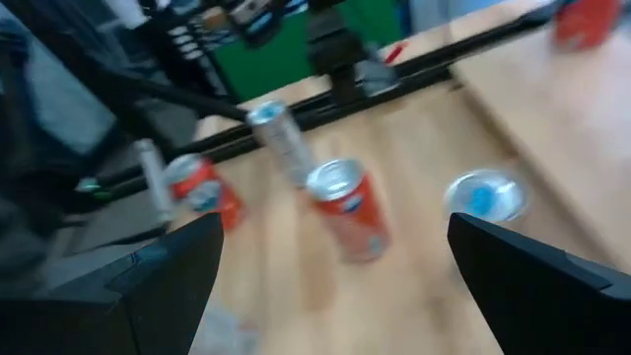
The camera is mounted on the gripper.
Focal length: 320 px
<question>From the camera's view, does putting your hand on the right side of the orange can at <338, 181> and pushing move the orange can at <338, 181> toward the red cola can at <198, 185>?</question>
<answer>yes</answer>
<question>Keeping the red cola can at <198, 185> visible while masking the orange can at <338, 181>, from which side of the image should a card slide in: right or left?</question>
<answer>right</answer>
